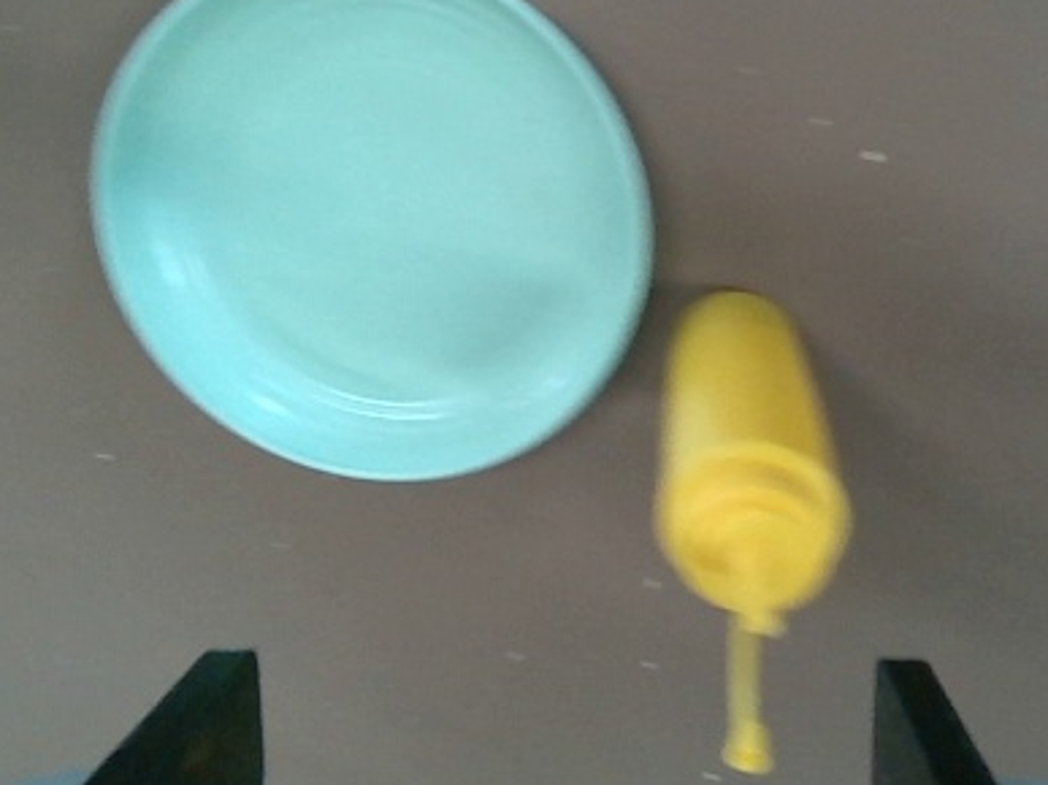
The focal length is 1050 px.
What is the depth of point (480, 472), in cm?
43.5
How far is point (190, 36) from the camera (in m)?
0.358
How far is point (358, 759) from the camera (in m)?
0.489
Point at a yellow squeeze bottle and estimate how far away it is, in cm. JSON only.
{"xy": [751, 491], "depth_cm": 26.7}
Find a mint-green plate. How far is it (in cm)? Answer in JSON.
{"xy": [372, 212], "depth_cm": 39.3}
